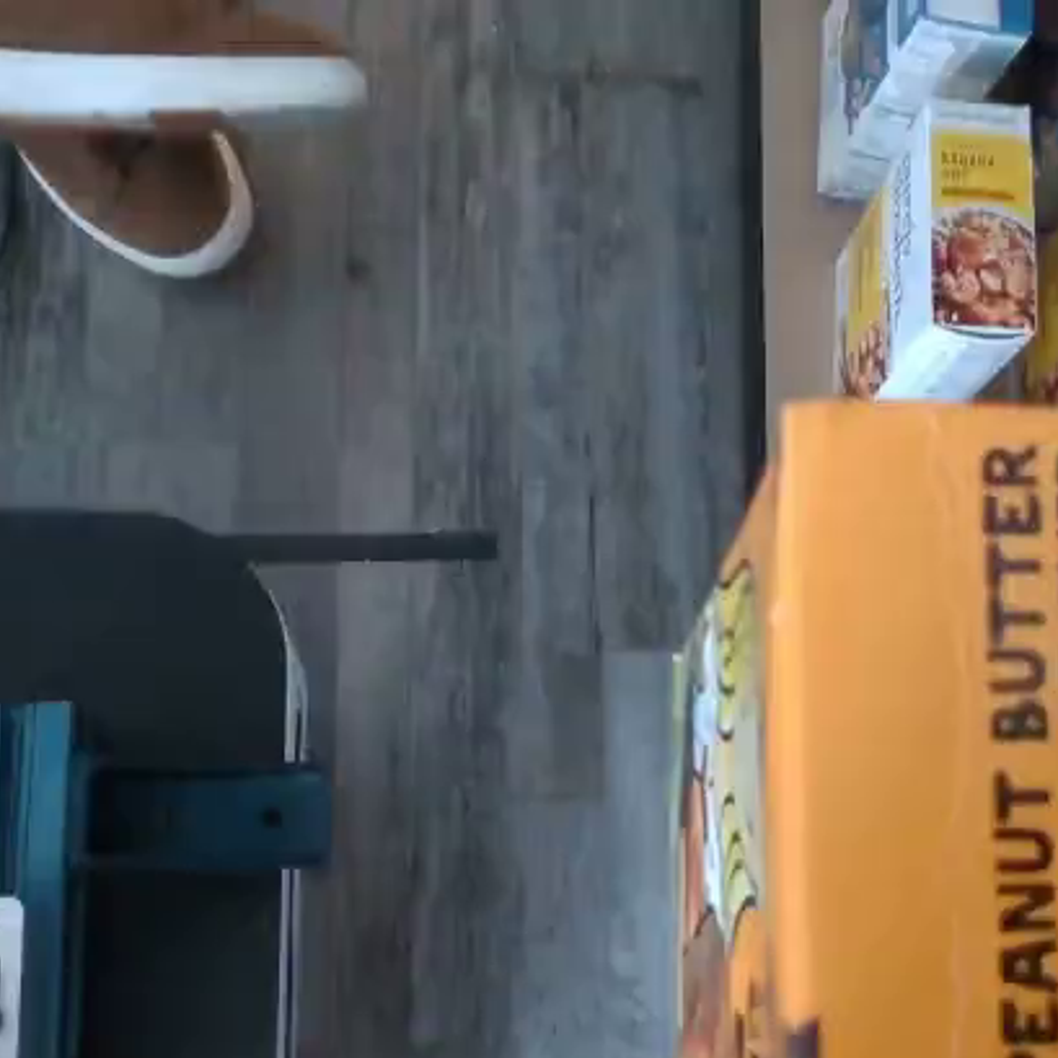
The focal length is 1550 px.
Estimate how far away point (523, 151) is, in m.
1.117
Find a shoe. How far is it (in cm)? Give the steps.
Pixel: (166, 200)
Endpoints: (54, 203), (251, 206)
Size in pixels = √((251 − 54)² + (206 − 203)²) = 197 px
Real size ≈ 12.2 cm
Depth = focal length × real size / size in pixels = 1550 × 12.2 / 197 = 96.0 cm
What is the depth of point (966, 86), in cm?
91.0
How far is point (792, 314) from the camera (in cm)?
103.5
